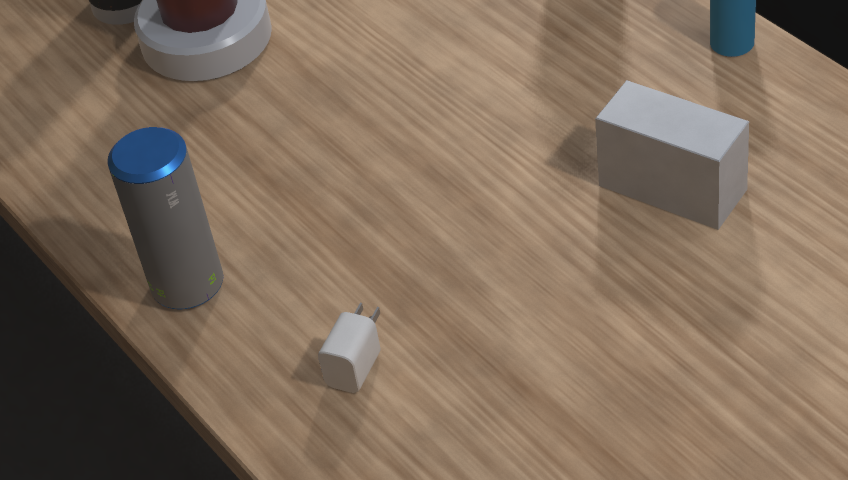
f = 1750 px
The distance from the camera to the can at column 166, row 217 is 1.16 m.
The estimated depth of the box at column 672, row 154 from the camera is 1.20 m.
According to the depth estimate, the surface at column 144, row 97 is 1.40 m from the camera.
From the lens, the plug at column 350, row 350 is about 1.14 m away.
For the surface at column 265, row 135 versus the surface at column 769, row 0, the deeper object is the surface at column 769, row 0.
